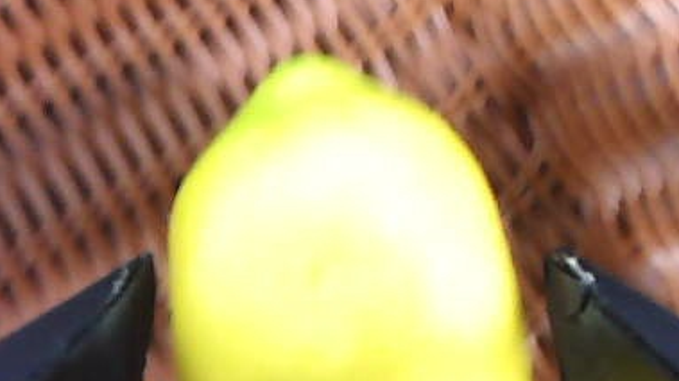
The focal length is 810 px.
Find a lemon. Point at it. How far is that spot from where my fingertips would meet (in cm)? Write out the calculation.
Where the fingertips would meet: pixel (353, 279), depth ~ 13.3 cm
Lemon: pixel (353, 365), depth ~ 10.2 cm
Ahead = object depth - fingertip depth = 10.2 - 13.3 = -3.1 cm
Right of the fingertips ~ 0.0 cm
Down from the fingertips ~ 0.5 cm
Distance = sqrt(ahead**2 + right**2 + down**2) = sqrt((-3.1)**2 + 0.0**2 + 0.5**2) = 3.1 cm
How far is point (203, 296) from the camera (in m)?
0.117
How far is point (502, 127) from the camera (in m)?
0.171
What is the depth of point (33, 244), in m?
0.166
